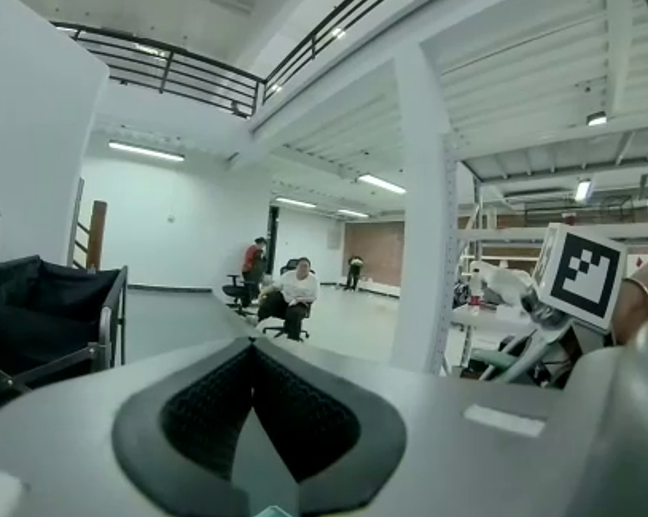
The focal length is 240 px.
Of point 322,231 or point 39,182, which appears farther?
point 322,231

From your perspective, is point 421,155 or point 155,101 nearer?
point 421,155

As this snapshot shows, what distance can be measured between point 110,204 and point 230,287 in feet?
7.893

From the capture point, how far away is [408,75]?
52.25 inches

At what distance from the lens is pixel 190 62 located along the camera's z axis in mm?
2459

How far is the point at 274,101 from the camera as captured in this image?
7.940 ft

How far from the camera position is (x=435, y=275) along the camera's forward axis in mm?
1278

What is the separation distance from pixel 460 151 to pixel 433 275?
0.681 m

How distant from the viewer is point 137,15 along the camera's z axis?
2.458 m

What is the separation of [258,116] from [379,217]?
3832mm

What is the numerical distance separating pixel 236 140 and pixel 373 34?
2.235m

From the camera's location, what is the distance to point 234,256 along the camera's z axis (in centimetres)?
431.8

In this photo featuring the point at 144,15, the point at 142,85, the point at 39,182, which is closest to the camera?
the point at 39,182

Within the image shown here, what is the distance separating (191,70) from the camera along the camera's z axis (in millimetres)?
2502

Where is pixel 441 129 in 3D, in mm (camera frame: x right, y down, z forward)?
(738, -729, 1315)

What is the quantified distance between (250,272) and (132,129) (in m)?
2.984

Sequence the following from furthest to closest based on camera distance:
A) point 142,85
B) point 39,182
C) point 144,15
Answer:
1. point 144,15
2. point 142,85
3. point 39,182

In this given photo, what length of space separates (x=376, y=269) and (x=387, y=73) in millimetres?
4613

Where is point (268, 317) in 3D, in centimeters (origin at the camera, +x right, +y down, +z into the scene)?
(-73.2, 82.0, 322.9)

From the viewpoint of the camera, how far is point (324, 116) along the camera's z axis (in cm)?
226.6

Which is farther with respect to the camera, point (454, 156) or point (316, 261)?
point (316, 261)

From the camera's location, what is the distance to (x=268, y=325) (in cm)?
344.1

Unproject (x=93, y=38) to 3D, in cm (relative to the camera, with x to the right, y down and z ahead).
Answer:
(-291.3, -296.9, 141.4)
